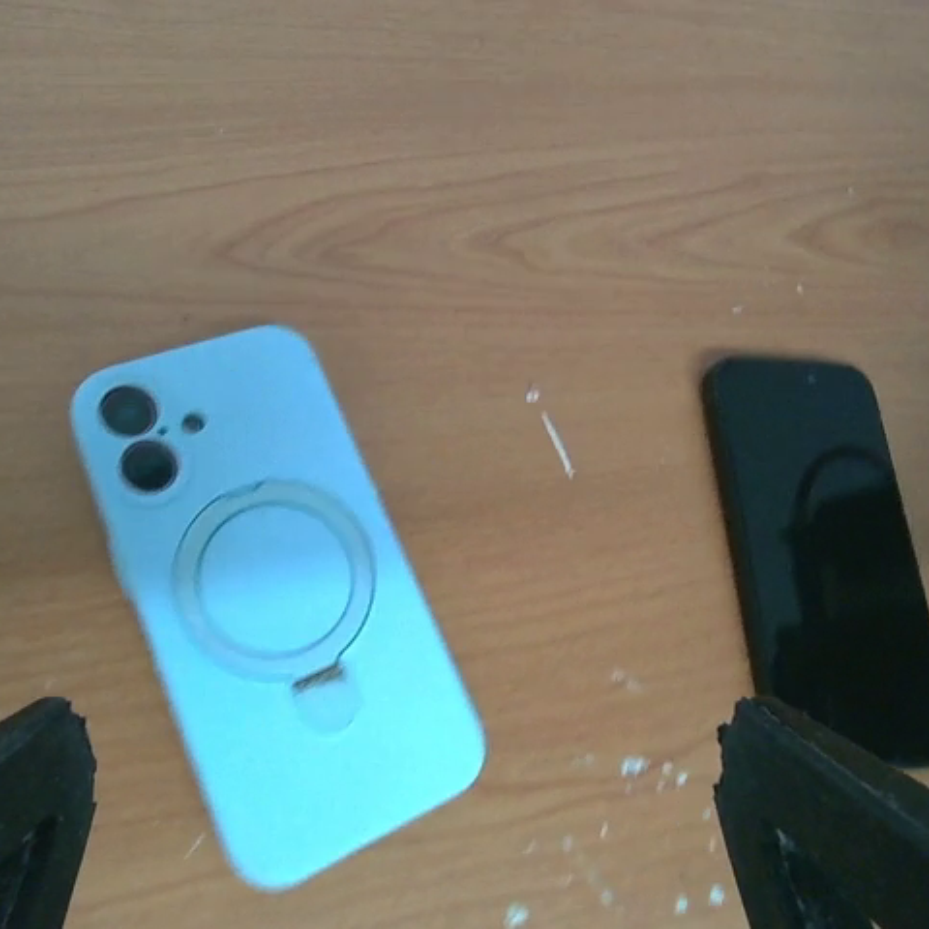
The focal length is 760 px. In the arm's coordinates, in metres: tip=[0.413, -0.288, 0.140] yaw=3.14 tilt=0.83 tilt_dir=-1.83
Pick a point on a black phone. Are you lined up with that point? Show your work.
Black phone: pixel (840, 639)
Going straight down, the gripper lands at: (290, 750)
Offset right in the image ≈ 0.185 m
Offset up in the image ≈ 0.034 m
Image right, in the arm's axes = (cos(yaw), sin(yaw)) = (cos(3.14), sin(3.14)) = (-1.000, 0.002)
Image up, in the arm's axes = (-sin(yaw), cos(yaw)) = (-0.002, -1.000)
Move = offset right × image right + offset up × image up = 0.185 × (-1.000, 0.002) + 0.034 × (-0.002, -1.000) = (-0.185, -0.034) m
Target = tip + move = (0.413, -0.288) + (-0.185, -0.034) = (0.228, -0.322) m
Distance to move = √((-0.185)² + (-0.034)²) = 0.188 m
Lined up (within 0.02 m)? 0.188 ≥ 0.02, so no
